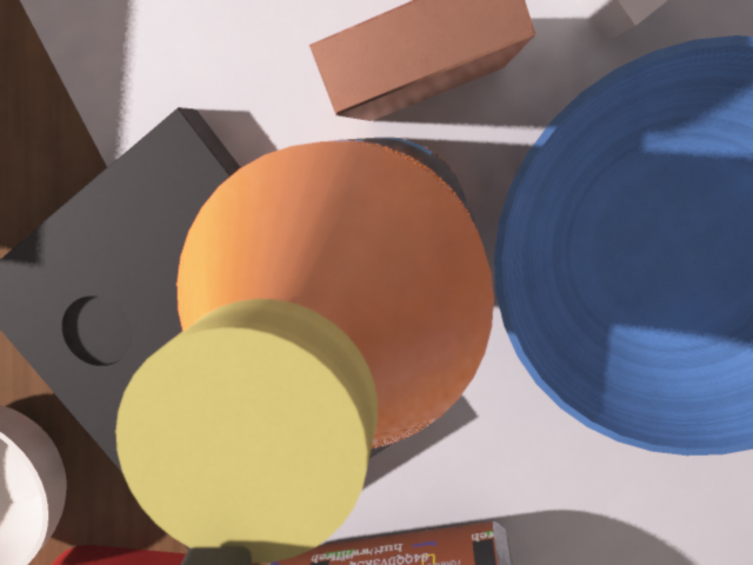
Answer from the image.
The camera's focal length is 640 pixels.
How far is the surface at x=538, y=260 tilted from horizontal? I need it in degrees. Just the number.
41

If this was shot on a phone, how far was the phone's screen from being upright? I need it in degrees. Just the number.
76

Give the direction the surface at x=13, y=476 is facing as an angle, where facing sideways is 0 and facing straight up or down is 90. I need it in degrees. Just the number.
90

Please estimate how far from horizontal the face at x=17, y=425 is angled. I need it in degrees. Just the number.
81

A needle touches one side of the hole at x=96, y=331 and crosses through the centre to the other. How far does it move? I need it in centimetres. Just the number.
3

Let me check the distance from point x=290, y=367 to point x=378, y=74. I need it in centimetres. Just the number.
13

